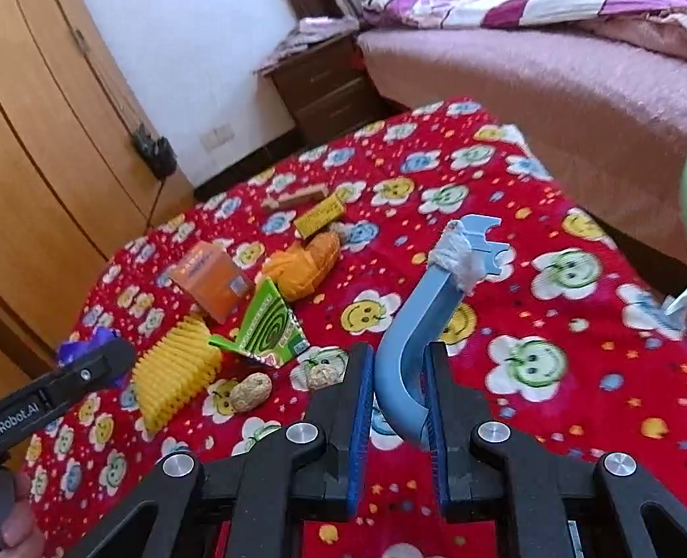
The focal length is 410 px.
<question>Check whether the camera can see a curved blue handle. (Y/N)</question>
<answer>Y</answer>
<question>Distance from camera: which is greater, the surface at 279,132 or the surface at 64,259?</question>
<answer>The surface at 279,132 lies farther out.</answer>
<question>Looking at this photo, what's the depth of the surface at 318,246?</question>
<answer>It's about 28 cm away.</answer>
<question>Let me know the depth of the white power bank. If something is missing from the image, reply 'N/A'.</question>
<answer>N/A</answer>
